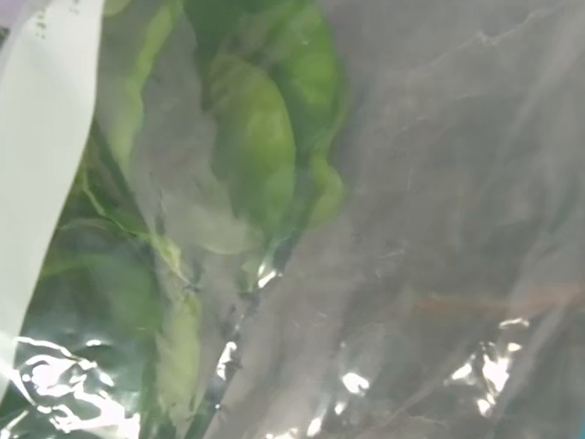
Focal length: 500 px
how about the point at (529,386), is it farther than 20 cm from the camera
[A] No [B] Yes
A
